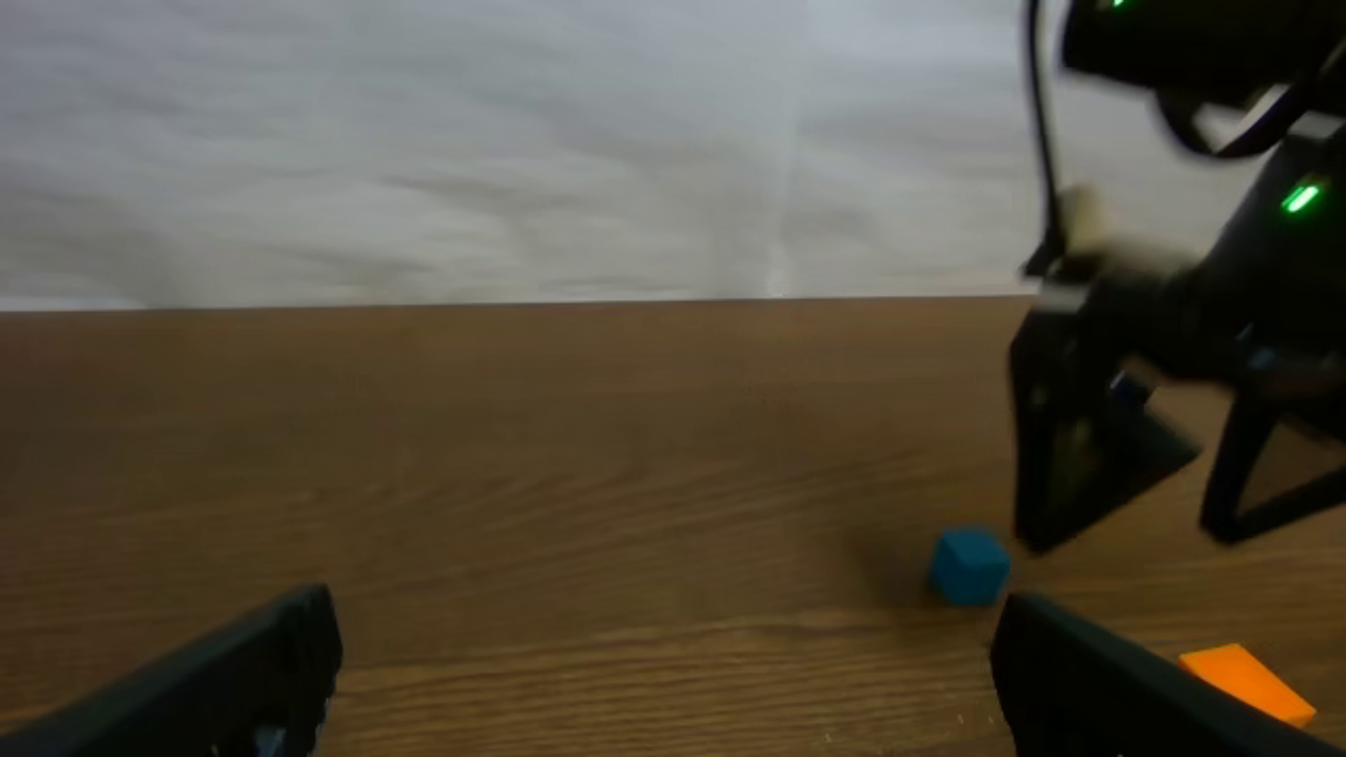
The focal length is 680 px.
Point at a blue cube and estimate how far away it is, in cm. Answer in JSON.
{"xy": [970, 570], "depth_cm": 33.2}
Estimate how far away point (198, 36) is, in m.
0.483
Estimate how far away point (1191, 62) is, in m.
0.202
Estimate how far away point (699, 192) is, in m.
0.616
